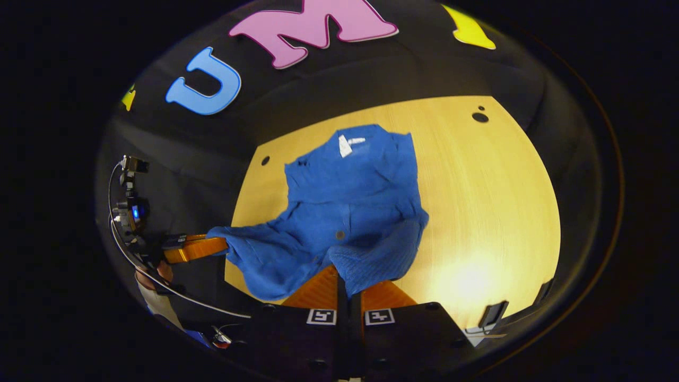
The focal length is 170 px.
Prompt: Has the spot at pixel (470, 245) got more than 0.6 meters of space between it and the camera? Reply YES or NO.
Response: NO

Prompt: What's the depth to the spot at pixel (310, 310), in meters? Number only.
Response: 0.066

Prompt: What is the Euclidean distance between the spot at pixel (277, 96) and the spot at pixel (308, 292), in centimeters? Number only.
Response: 62.9

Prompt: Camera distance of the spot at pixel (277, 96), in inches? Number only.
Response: 18.5

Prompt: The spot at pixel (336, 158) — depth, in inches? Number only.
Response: 19.6

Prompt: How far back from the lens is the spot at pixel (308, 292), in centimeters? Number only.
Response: 9.2

